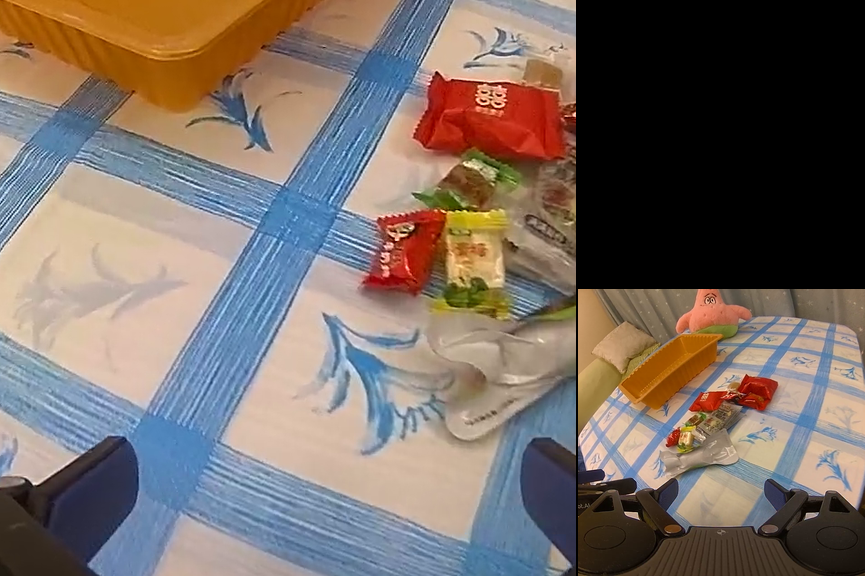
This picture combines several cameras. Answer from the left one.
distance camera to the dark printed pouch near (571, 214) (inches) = 10
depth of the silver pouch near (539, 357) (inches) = 9
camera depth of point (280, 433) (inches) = 9
